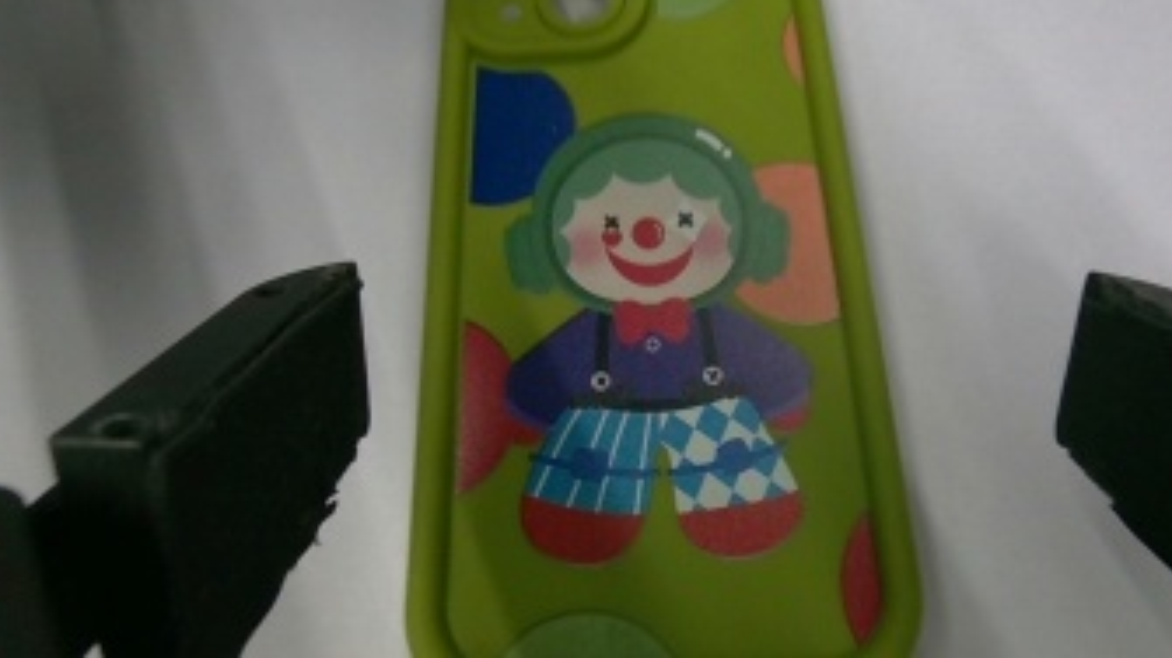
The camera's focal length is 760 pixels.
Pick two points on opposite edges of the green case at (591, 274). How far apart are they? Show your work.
Actual size ≈ 7.4 cm
Opposite edges: (432, 274), (865, 274)
Apparent size = 865 - 432 = 433 px
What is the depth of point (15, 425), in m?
0.134
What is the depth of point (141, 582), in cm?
5.7
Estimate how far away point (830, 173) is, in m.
0.136
